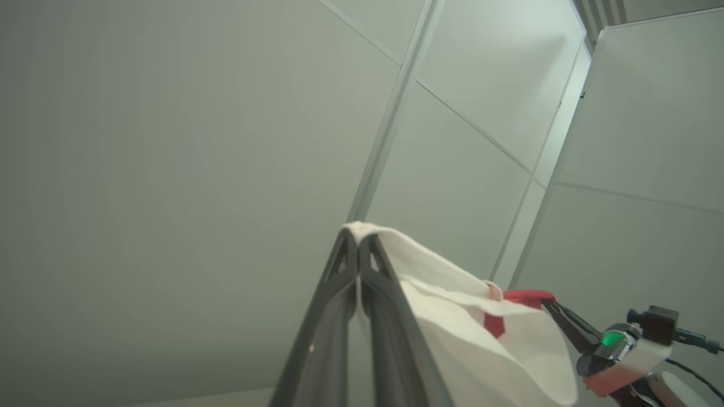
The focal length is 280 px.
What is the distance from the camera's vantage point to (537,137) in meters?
1.102

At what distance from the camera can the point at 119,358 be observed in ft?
1.996

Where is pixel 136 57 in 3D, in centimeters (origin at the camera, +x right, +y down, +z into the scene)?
(-42.2, -29.9, 50.8)

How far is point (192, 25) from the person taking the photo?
0.542 m

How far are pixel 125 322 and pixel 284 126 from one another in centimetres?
57.5

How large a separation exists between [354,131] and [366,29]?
259 mm

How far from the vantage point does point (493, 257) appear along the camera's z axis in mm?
1091

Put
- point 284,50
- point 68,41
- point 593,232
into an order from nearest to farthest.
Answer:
point 68,41
point 284,50
point 593,232

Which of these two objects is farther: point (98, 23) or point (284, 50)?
point (284, 50)

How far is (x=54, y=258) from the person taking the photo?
1.657 feet

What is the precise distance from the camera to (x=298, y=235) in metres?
0.803

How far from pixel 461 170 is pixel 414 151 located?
0.724 ft

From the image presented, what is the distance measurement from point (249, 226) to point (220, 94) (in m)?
0.314

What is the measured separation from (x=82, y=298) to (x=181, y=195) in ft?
0.927

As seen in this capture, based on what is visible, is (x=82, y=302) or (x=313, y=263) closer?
(x=82, y=302)

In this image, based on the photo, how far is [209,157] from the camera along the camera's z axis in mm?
627

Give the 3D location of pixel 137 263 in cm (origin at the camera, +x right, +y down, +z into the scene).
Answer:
(-47.8, 10.4, 59.1)

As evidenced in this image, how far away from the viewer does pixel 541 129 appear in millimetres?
1106

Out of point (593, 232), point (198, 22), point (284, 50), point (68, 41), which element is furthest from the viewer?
point (593, 232)

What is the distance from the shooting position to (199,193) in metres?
0.633

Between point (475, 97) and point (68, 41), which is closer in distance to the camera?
point (68, 41)

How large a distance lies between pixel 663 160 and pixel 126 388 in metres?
1.544

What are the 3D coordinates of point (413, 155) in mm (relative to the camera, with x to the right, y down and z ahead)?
(167, -189, 871)
